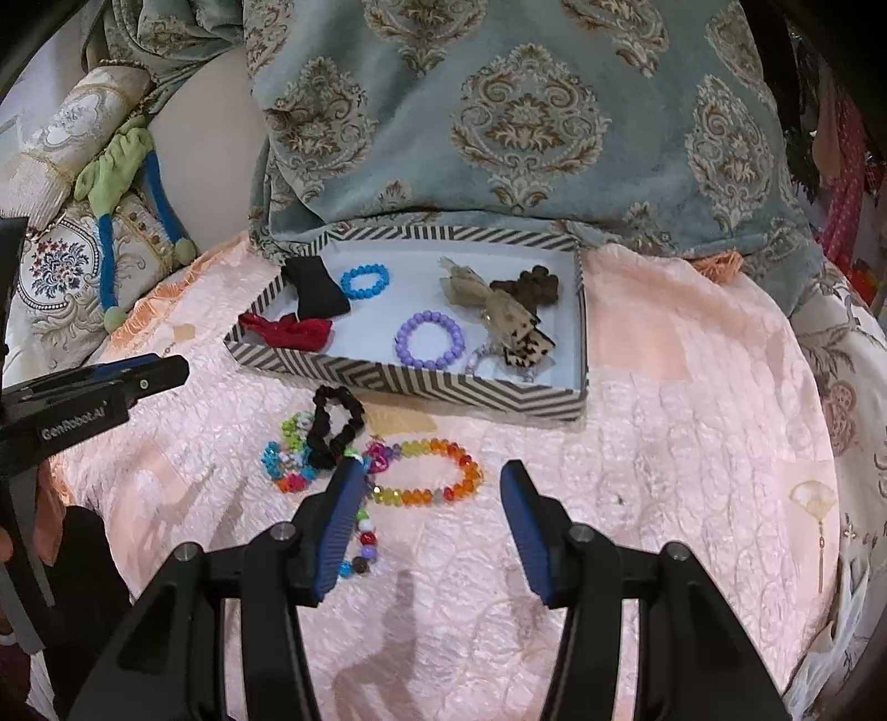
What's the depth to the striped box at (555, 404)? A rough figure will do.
22 cm or so.
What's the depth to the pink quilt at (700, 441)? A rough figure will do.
19 cm or so.
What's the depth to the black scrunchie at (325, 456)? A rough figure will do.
22 cm or so.
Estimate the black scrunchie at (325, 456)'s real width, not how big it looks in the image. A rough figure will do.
About 4 cm, judging by the image.
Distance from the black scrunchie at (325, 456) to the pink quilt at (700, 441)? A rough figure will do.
Close to 27 cm.
